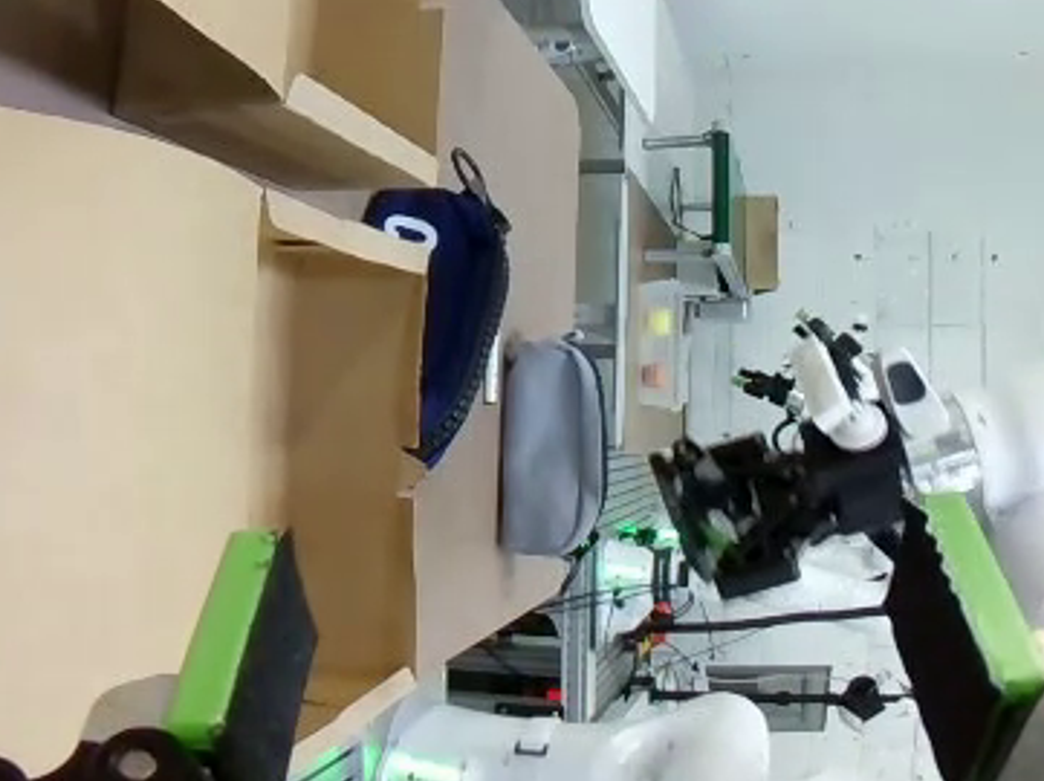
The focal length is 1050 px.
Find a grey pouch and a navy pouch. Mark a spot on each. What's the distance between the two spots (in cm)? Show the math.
Grey pouch: pixel (553, 470), depth ≈ 99.2 cm
Navy pouch: pixel (464, 227), depth ≈ 73.9 cm
Difference across the image ≈ 23.1 cm
Depth difference = 99.2 − 73.9 = 25.3 cm
Total distance = √(difference across the image² + depth difference²) = √(23.1² + 25.3²) = 34.3 cm
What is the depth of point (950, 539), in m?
0.122
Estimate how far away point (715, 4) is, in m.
3.251
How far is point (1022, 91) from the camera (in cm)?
344.2
